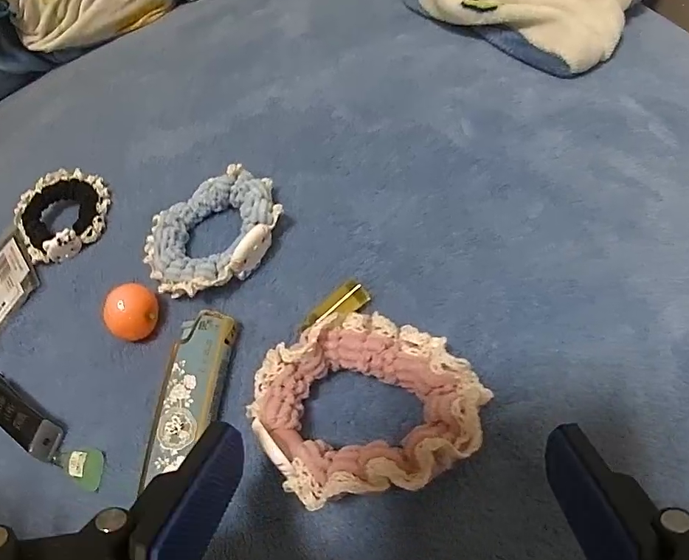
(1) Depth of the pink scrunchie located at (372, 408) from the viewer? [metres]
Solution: 0.141
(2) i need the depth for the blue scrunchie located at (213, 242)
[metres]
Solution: 0.198
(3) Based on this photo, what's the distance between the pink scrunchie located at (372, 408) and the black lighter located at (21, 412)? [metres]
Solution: 0.151
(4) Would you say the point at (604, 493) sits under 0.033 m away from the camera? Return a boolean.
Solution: False
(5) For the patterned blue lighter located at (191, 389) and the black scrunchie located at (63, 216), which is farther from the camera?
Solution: black scrunchie
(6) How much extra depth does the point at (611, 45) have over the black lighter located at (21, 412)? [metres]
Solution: 0.072
